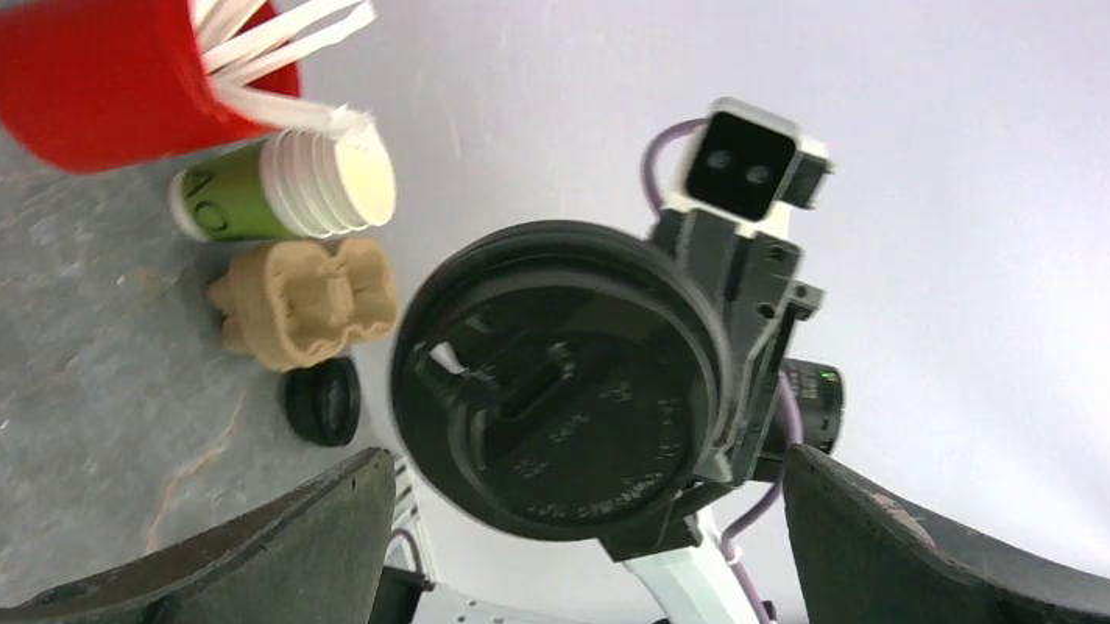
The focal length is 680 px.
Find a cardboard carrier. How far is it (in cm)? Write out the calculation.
Location: (304, 297)
Endpoints: (286, 242), (325, 359)
Span in pixels = √((325 - 286)² + (359 - 242)²) = 123 px
Physical span ≈ 10.4 cm
Distance = focal length × physical span / span in pixels = 680 × 10.4 / 123 = 57.5 cm
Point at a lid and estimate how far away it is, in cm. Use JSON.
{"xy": [562, 382], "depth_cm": 16.5}
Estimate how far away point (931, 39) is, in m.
0.662
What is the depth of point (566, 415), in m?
0.170
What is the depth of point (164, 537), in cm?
49.7
